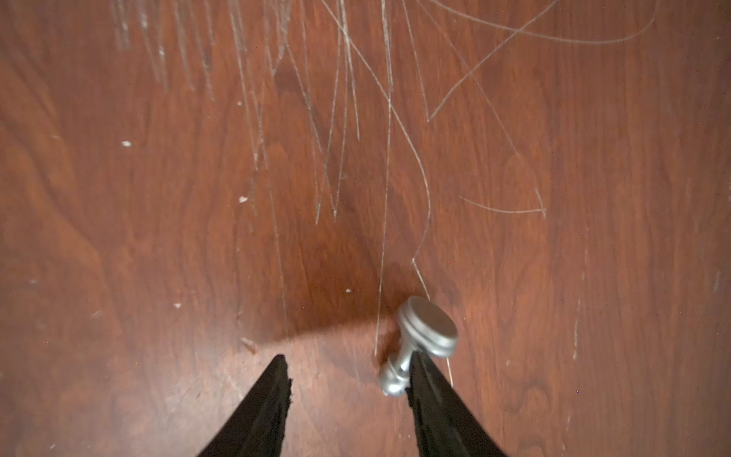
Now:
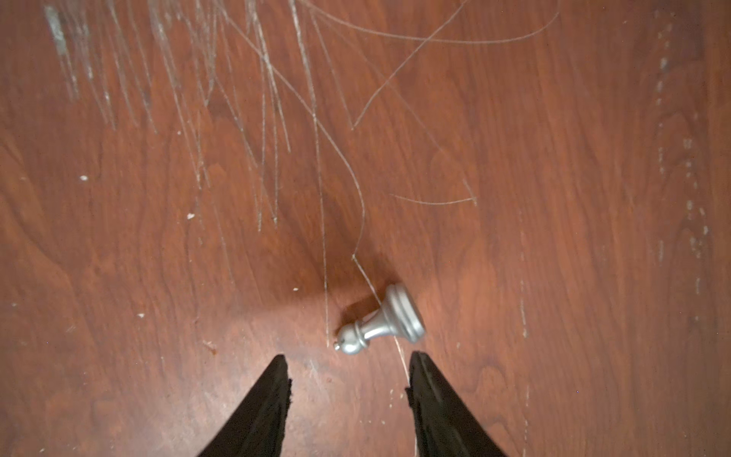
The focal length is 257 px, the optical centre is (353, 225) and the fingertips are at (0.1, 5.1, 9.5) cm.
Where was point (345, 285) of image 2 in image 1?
[401, 291]
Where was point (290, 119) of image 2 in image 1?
[363, 102]
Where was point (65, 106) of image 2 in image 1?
[112, 57]
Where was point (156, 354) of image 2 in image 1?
[190, 349]
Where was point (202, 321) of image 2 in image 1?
[244, 318]
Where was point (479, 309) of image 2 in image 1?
[533, 327]
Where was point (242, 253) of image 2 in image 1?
[296, 246]
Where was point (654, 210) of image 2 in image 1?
[716, 240]
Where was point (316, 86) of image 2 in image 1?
[395, 68]
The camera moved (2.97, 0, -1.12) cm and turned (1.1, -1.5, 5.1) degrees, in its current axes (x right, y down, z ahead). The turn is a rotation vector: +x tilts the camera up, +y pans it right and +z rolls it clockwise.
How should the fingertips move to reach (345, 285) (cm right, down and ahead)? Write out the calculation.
Same point in image 1: (401, 291)
Lens distortion: small
With the camera's turn undone = (401, 291) rotated by (-1.1, 1.5, -5.1) degrees = (414, 292)
Shift in x = 414 - 345 = 69 px
Pixels from centre = 414 - 353 = 61 px
Depth = (focal length * move right - pixels from centre * move ahead) / shift = (257 * 2.97 - 61 * (-1.12)) / 69 = (763.29 - (-68.32)) / 69 = 831.61 / 69 = 12.1 cm
Right of the camera ≈ -0.4 cm
Down from the camera ≈ 2.6 cm
From the fingertips = (right, down, depth) - fingertips = (-0.4, 2.6, 12.1) - (0.1, 5.1, 9.5) = (-0.5, -2.5, 2.6) cm
Is that point where the fingertips would close? no
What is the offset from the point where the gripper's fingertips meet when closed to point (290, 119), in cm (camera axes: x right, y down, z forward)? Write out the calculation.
Same point in image 1: (363, 102)
Lens distortion: small
With the camera's turn undone = (363, 102) rotated by (-1.1, 1.5, -5.1) degrees = (359, 107)
Shift in x = 359 - 290 = 69 px
Pixels from centre = 359 - 353 = 6 px
Depth = (focal length * move right - pixels from centre * move ahead) / shift = (257 * 2.97 - 6 * (-1.12)) / 69 = (763.29 - (-6.72)) / 69 = 770.01 / 69 = 11.2 cm
Right of the camera ≈ -2.8 cm
Down from the camera ≈ -4.3 cm
From the fingertips = (right, down, depth) - fingertips = (-2.8, -4.3, 11.2) - (0.1, 5.1, 9.5) = (-2.9, -9.4, 1.7) cm
Is that point where the fingertips would close? no
